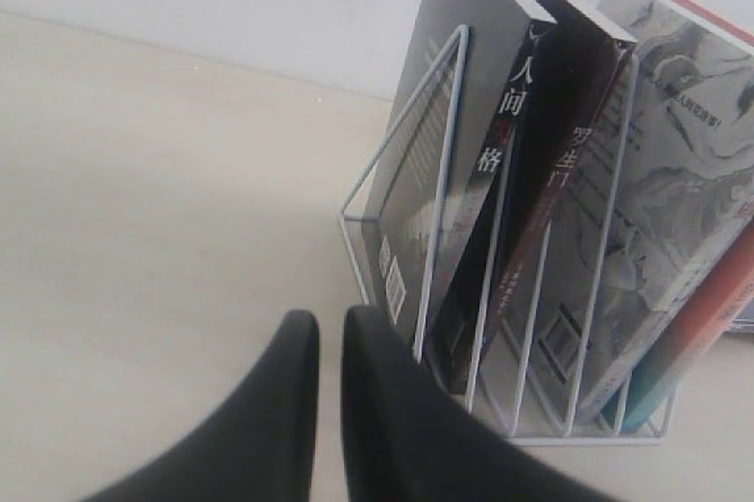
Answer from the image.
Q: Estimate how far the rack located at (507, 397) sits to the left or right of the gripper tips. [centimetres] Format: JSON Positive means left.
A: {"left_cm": -10}
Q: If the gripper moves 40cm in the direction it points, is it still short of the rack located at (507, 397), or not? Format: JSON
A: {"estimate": false}
